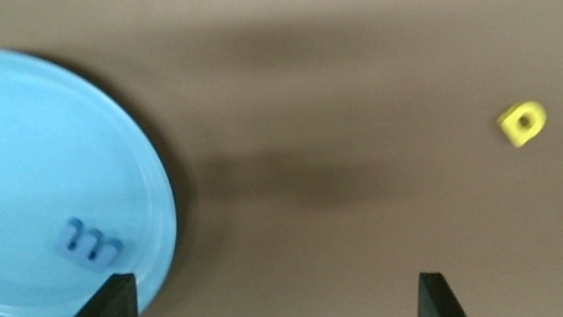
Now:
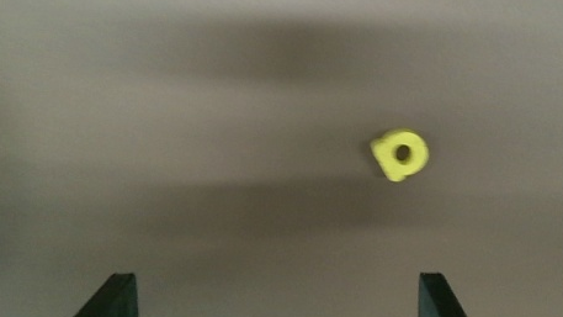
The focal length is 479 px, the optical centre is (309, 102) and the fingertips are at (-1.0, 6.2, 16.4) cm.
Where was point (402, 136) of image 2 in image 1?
[524, 106]
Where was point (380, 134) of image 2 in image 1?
[506, 108]
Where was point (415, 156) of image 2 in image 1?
[536, 121]
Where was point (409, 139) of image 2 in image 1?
[530, 109]
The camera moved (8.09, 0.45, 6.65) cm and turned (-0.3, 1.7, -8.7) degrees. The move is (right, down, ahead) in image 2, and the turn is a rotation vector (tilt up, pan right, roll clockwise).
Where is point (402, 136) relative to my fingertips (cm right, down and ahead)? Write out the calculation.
Same point in image 1: (524, 106)
Lens distortion: small
Without the rotation = (524, 106) rotated by (0.3, -1.7, 8.7) degrees = (504, 134)
Shift in x = 504 − 402 = 102 px
Pixels from centre = 504 − 309 = 195 px
Depth = (focal length × move right − pixels from centre × move ahead) / shift = (479 × 8.09 − 195 × 6.65) / 102 = (3875.11 − 1296.75) / 102 = 2578.36 / 102 = 25.3 cm
Right of the camera = (x − centre x) × depth / focal length = (402 − 309) × 25.3 / 479 = 4.9 cm
Down from the camera = (y − centre y) × depth / focal length = (136 − 102) × 25.3 / 479 = 1.8 cm
Offset = (right, down, depth) − fingertips = (4.9, 1.8, 25.3) − (-1.0, 6.2, 16.4) = (5.9, -4.4, 8.9) cm
Between the fingers? no
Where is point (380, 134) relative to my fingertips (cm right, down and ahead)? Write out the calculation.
Same point in image 1: (506, 108)
Lens distortion: small
Without the rotation = (506, 108) rotated by (0.3, -1.7, 8.7) degrees = (487, 134)
Shift in x = 487 − 380 = 107 px
Pixels from centre = 487 − 309 = 178 px
Depth = (focal length × move right − pixels from centre × move ahead) / shift = (479 × 8.09 − 178 × 6.65) / 107 = (3875.11 − 1183.7) / 107 = 2691.41 / 107 = 25.2 cm
Right of the camera = (x − centre x) × depth / focal length = (380 − 309) × 25.2 / 479 = 3.7 cm
Down from the camera = (y − centre y) × depth / focal length = (134 − 102) × 25.2 / 479 = 1.7 cm
Offset = (right, down, depth) − fingertips = (3.7, 1.7, 25.2) − (-1.0, 6.2, 16.4) = (4.7, -4.5, 8.8) cm
Between the fingers? no
